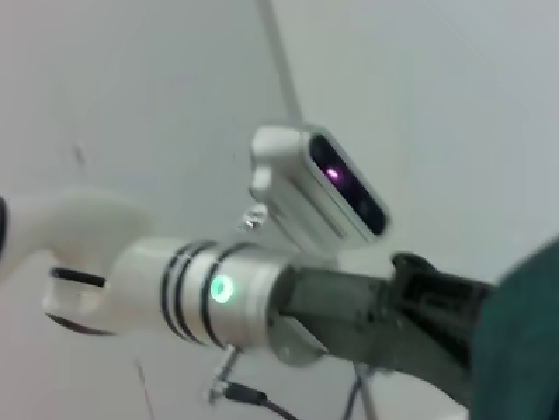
Q: Estimate the camera's range to the surface at (34, 349).
A: 1.40 meters
Q: Camera-wise, the surface at (350, 83) or the surface at (117, 385), which is closer?
A: The surface at (350, 83)
Q: Tell me whether the surface at (69, 350) is closer to the camera than the surface at (445, 222). True or false?
A: False
Q: What distance is the surface at (99, 267) from the camera at?
A: 0.50 meters
Q: What's the depth of the surface at (181, 217) in this frame?
A: 1.43 meters
Q: If I drew a straight line from the surface at (350, 83) to the surface at (99, 267), how long would it be?
A: 0.72 meters
Q: How far is the surface at (181, 217) away from the surface at (34, 349)?
A: 0.31 meters
